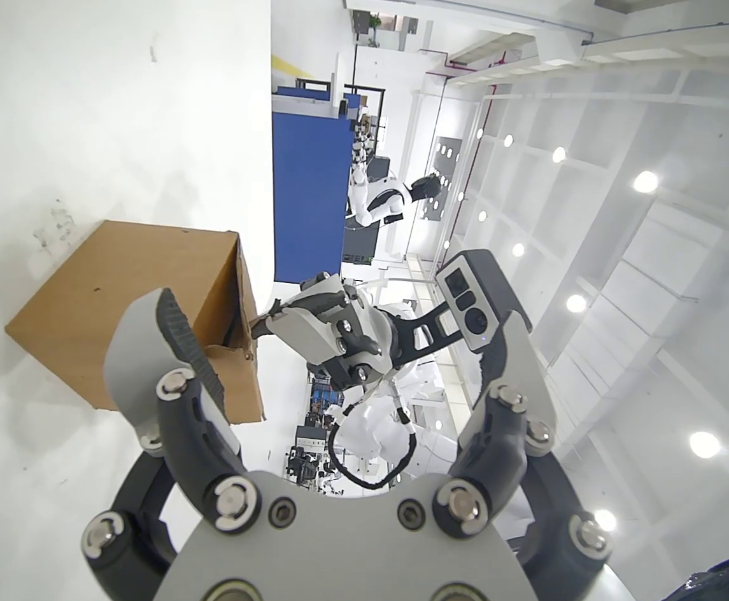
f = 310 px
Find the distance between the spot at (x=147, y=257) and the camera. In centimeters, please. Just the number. 15.0
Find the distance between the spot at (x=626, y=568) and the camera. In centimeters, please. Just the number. 346.5
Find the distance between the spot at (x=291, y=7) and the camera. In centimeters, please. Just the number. 265.4
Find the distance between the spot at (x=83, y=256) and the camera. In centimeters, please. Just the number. 14.3
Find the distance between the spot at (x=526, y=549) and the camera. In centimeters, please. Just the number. 7.0
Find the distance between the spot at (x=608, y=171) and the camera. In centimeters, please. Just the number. 433.7
